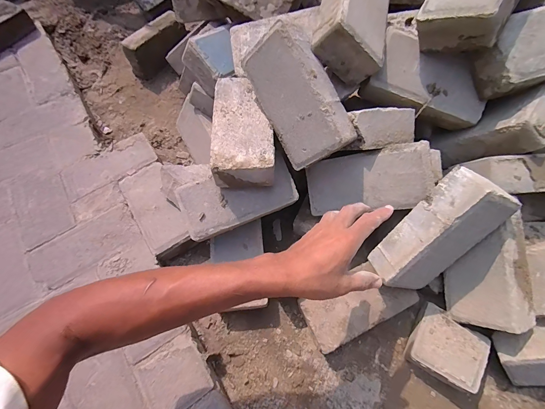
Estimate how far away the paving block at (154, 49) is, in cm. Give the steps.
Endpoints: (129, 63), (184, 26)
True size ≈ 20.2 cm
Size in pixels = sqrt((184 - 129)^2 + (63 - 26)^2) = 66 px
Focal length ≈ 280 px
Depth = focal length * true size / size in pixels = 280 * 20.2 / 66 = 85.7 cm
